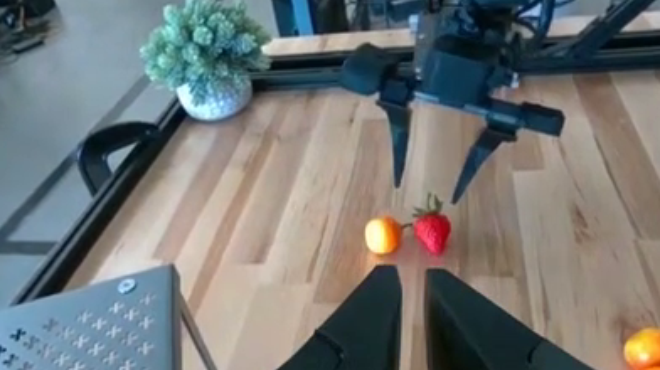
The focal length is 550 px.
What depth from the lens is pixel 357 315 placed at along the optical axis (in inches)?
3.22

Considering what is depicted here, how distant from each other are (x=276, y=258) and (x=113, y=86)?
9.817ft

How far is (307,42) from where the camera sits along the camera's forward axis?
0.87 metres

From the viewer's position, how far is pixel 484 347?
7.0 centimetres

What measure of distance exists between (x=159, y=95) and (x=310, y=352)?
3.08 metres

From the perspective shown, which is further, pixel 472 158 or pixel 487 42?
pixel 472 158

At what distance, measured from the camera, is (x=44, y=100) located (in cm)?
318.1

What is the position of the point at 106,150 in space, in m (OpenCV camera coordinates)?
(-0.260, -0.040, 0.652)

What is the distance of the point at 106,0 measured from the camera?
178.68 inches

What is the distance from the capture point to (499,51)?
0.40 metres

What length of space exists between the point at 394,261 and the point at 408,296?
42 millimetres

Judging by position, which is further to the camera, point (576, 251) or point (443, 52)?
point (576, 251)

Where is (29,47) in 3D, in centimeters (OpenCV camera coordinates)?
(-207.6, -94.8, 390.7)

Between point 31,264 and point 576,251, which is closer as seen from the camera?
point 576,251

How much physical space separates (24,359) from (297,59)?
59.9cm

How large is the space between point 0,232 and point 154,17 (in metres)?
2.33

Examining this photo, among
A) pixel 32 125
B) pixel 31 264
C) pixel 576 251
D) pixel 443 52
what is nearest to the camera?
pixel 443 52

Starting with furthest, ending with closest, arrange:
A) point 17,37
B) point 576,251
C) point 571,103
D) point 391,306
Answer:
point 17,37 > point 571,103 > point 576,251 > point 391,306

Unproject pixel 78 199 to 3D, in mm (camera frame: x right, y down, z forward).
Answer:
(-1028, 60, 2284)

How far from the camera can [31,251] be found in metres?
2.05

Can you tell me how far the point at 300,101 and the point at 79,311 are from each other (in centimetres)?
49.2

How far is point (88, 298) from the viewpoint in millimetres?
287

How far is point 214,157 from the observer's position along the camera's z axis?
651mm
